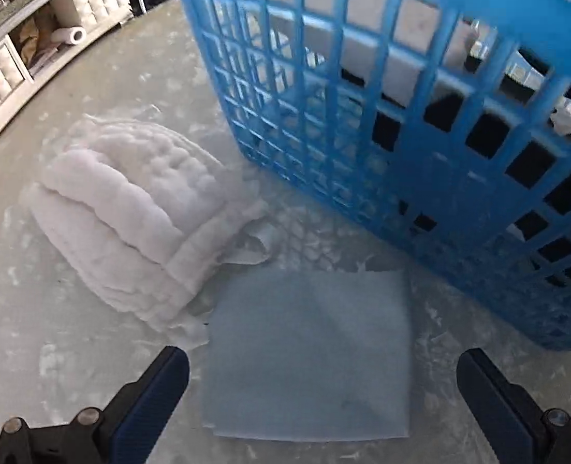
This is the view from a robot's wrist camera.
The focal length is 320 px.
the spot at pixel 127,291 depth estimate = 5.6 inches
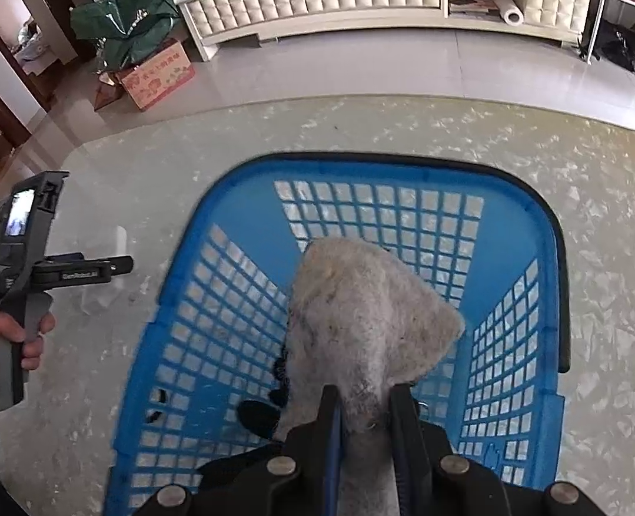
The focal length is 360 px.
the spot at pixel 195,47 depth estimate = 56.1 inches
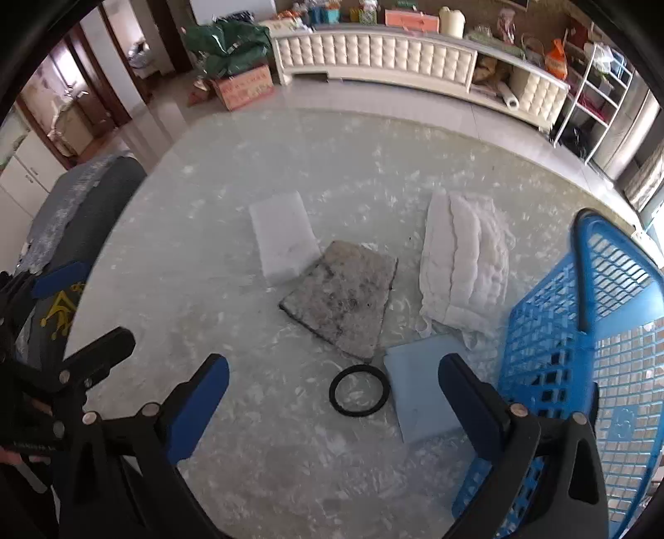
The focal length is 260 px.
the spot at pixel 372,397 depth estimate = 6.7 inches
